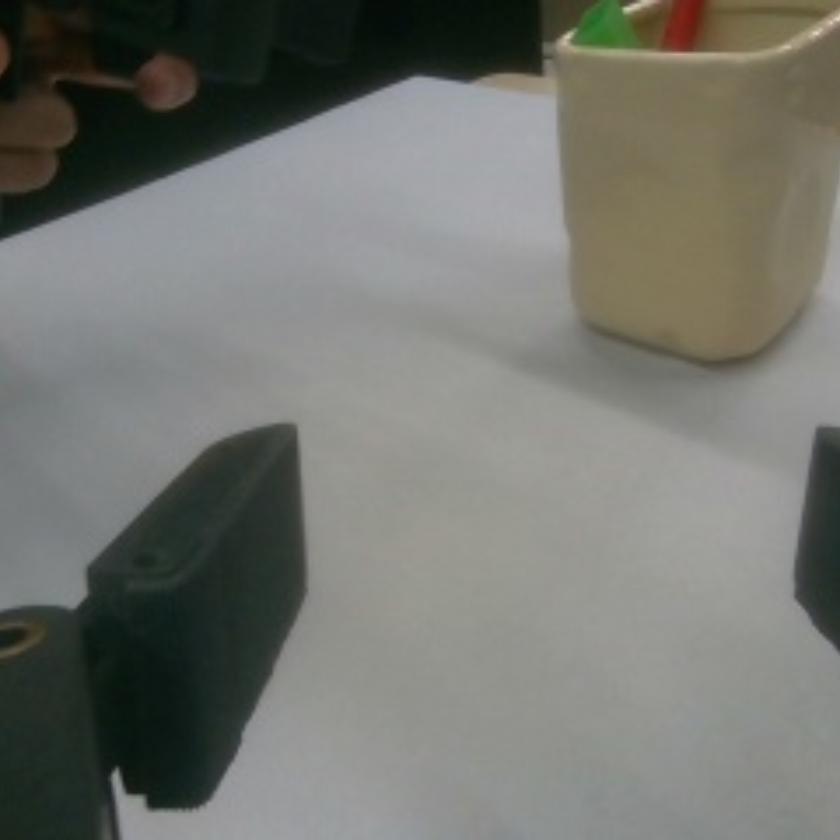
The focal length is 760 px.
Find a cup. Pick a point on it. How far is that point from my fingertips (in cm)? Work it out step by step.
Where the fingertips would meet: pixel (541, 464), depth ≈ 11.2 cm
Cup: pixel (701, 131), depth ≈ 23.1 cm
Ahead = object depth − fingertip depth = 23.1 − 11.2 = 11.9 cm
Right of the fingertips ≈ 5.8 cm
Down from the fingertips ≈ -9.4 cm
Total distance = √(ahead² + right² + down²) = √(11.9² + 5.8² + (-9.4)²) = 16.2 cm
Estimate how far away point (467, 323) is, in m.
0.335
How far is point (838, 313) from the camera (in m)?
0.306
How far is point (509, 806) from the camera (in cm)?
17.2
